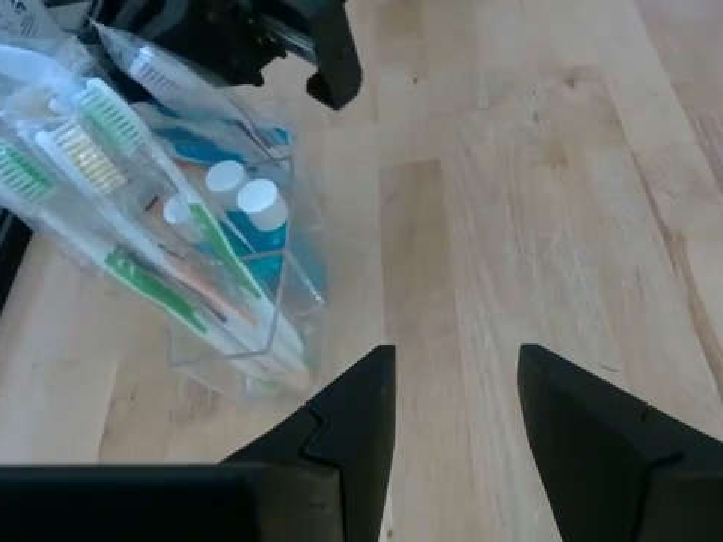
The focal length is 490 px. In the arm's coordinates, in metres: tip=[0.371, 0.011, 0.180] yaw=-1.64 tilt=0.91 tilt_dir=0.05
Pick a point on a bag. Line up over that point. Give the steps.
Bag: pixel (122, 169)
Going straight down, the gripper lands at: (478, 487)
Error right in the picture ~ -0.141 m
Error up in the picture ~ 0.110 m
Picture right, in the arm's axes = (cos(yaw), sin(yaw)) = (cos(-1.64), sin(-1.64)) = (-0.069, -0.998)
Picture up, in the arm's axes = (-sin(yaw), cos(yaw)) = (0.998, -0.069)
Move = error right * picture right + error up * picture up = -0.141 * (-0.069, -0.998) + 0.110 * (0.998, -0.069) = (0.120, 0.133) m
New position = tip + move = (0.371, 0.011) + (0.120, 0.133) = (0.491, 0.144) m
Length of the move = sqrt(0.120**2 + 0.133**2) = 0.179 m
Lined up before the move (within 0.02 m)? 0.179 >= 0.02, so no
